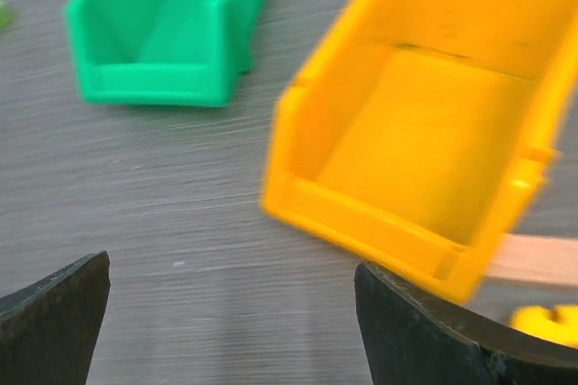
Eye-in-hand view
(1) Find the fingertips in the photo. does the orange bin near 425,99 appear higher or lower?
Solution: higher
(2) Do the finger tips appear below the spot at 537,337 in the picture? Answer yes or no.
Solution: no
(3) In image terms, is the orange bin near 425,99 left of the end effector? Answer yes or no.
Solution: no
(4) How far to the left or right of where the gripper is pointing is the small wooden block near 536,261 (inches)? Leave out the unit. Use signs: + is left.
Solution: -6
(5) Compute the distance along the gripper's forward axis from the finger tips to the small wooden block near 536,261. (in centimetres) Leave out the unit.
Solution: 5
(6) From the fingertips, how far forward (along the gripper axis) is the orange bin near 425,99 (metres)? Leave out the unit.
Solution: 0.17
